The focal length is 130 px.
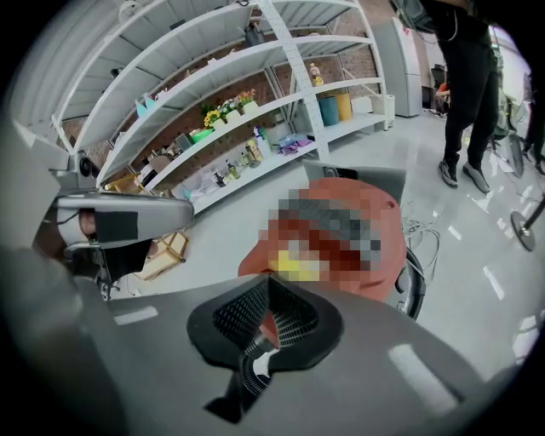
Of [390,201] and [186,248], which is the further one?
[186,248]

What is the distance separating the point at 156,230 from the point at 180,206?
29 millimetres

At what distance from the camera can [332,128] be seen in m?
1.03

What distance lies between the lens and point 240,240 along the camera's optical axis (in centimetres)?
80.7

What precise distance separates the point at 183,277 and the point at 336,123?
195.0 cm

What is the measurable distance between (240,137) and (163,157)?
865 millimetres

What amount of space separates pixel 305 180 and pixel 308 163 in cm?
63.4

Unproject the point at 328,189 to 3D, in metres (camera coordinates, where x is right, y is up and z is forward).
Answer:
(0.090, 0.044, 0.191)

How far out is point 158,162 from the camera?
69.7 centimetres

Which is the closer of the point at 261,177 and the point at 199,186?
the point at 261,177

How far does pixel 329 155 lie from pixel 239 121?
0.82 meters

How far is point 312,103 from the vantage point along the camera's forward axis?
2.396 feet

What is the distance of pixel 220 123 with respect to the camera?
0.88 metres

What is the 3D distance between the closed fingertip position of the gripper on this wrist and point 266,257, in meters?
0.06

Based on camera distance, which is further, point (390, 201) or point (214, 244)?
point (214, 244)

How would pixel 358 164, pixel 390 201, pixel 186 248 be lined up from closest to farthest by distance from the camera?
pixel 390 201 → pixel 358 164 → pixel 186 248

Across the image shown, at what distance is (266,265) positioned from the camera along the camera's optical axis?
0.531 feet

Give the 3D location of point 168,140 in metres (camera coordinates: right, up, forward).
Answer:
(-1.136, 0.849, 1.062)

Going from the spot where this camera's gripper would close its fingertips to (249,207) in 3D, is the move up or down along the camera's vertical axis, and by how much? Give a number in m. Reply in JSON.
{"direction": "up", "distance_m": 0.131}

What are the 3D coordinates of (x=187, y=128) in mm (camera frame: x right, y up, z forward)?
(-888, 945, 1061)

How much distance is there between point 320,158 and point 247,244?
0.94 metres

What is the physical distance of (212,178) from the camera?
1.04 meters

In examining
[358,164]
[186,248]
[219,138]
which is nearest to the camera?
[358,164]

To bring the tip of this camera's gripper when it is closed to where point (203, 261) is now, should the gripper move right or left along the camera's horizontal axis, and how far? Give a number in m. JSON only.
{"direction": "left", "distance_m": 0.467}

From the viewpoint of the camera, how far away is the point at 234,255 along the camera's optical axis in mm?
750

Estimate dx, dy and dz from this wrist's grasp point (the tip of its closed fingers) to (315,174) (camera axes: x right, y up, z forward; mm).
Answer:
(128, 169, 228)

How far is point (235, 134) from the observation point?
126.5 cm
